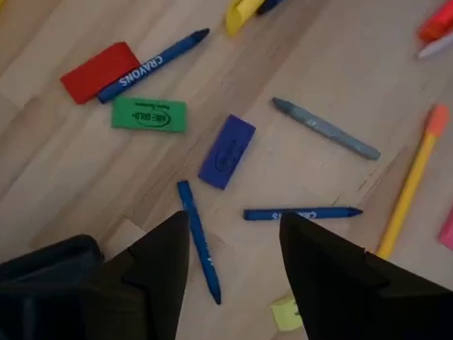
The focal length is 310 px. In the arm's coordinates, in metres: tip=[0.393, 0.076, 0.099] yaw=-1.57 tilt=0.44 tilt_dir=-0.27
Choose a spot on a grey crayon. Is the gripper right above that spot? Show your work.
Grey crayon: at (325, 128)
Going straight down, the gripper lands at: (207, 214)
Gap right in the image ~ 0.084 m
Gap up in the image ~ 0.060 m
Image right, in the arm's axes = (cos(yaw), sin(yaw)) = (cos(-1.57), sin(-1.57)) = (0.001, -1.000)
Image up, in the arm's axes = (-sin(yaw), cos(yaw)) = (1.000, 0.001)
Move = gap right * image right + gap up * image up = 0.084 * (0.001, -1.000) + 0.060 * (1.000, 0.001) = (0.060, -0.084) m
Target = tip + move = (0.393, 0.076) + (0.060, -0.084) = (0.453, -0.008) m
Length of the move = sqrt(0.060**2 + (-0.084)**2) = 0.103 m
Lined up (within 0.02 m)? 0.103 >= 0.02, so no
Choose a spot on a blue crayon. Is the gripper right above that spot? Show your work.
Blue crayon: at (201, 242)
Going straight down, the gripper lands at: (207, 214)
Gap right in the image ~ -0.004 m
Gap up in the image ~ -0.019 m
Image right, in the arm's axes = (cos(yaw), sin(yaw)) = (cos(-1.57), sin(-1.57)) = (0.001, -1.000)
Image up, in the arm's axes = (-sin(yaw), cos(yaw)) = (1.000, 0.001)
Move = gap right * image right + gap up * image up = -0.004 * (0.001, -1.000) + (-0.019) * (1.000, 0.001) = (-0.019, 0.004) m
Target = tip + move = (0.393, 0.076) + (-0.019, 0.004) = (0.374, 0.080) m
Length of the move = sqrt((-0.019)**2 + 0.004**2) = 0.019 m
Lined up (within 0.02 m)? 0.019 < 0.02, so yes
